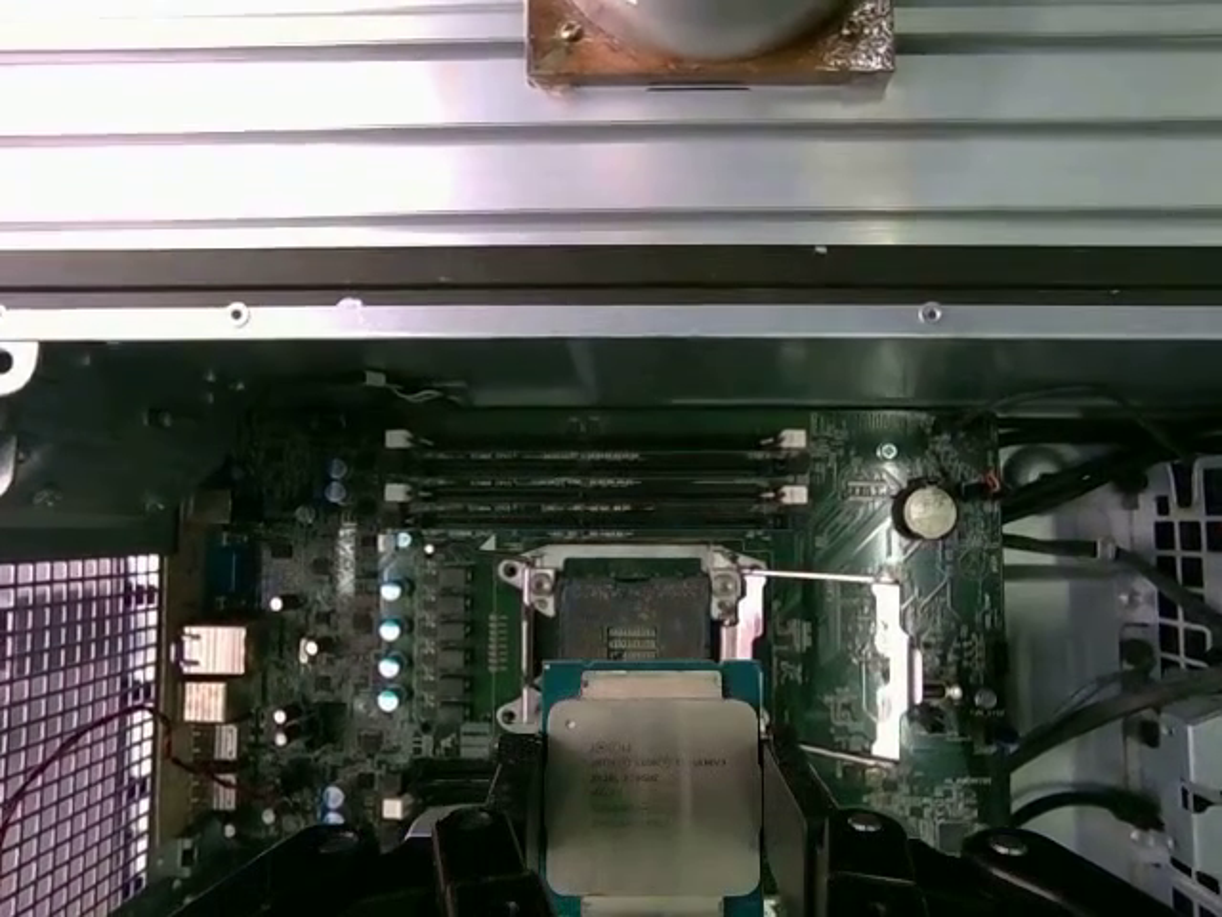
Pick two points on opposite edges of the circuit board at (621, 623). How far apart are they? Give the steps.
True size ~ 29.2 cm
Edge pixels: (235, 616), (1002, 631)
Size in pixels = sqrt((1002 - 235)**2 + (631 - 616)**2) = 767 px
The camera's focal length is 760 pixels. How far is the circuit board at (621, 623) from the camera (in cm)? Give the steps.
Depth = focal length * true size / size in pixels = 760 * 29.2 / 767 = 28.9 cm
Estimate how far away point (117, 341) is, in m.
0.153
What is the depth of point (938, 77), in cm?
32.4
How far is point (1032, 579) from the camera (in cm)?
30.4
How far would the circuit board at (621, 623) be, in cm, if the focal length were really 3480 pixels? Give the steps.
Depth = focal length * true size / size in pixels = 3480 * 29.2 / 767 = 132.5 cm
